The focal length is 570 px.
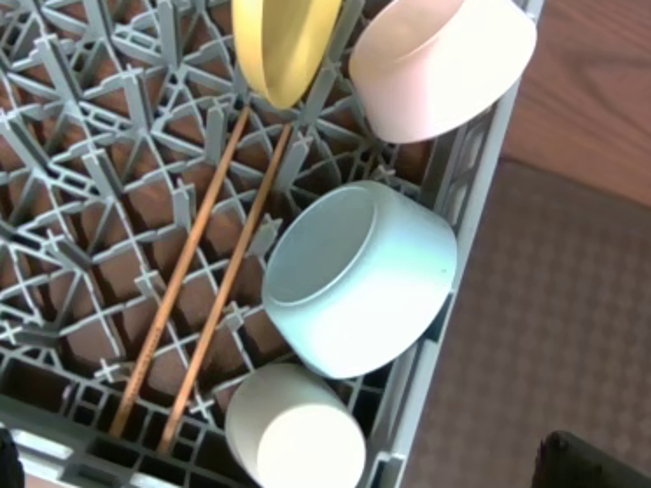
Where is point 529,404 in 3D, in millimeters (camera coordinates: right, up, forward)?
(149, -119, 429)

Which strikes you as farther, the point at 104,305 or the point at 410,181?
the point at 410,181

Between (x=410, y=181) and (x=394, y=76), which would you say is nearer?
(x=394, y=76)

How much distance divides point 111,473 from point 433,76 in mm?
284

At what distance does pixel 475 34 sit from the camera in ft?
1.086

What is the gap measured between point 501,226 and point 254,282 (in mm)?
198

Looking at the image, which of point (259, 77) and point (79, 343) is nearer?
point (259, 77)

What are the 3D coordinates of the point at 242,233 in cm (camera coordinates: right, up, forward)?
(-5.8, 0.7, 38.7)

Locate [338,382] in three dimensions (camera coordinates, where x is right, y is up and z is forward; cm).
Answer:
(0.8, -9.0, 36.9)

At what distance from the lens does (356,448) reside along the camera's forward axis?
0.958 ft

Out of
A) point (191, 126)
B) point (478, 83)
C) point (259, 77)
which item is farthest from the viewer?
point (191, 126)

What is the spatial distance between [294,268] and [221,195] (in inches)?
4.14

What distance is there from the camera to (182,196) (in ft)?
1.250

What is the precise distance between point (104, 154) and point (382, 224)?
0.194m

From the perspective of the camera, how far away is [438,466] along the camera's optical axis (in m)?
0.405

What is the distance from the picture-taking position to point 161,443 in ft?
1.155

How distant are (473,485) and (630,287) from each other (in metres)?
0.201

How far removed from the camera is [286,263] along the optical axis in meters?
0.335

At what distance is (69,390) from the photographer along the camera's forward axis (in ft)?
1.146

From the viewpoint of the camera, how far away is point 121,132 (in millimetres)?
387

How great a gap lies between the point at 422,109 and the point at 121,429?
0.272 metres

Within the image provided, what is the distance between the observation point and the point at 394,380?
33.9 centimetres

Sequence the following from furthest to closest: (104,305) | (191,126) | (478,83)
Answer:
(191,126) → (104,305) → (478,83)
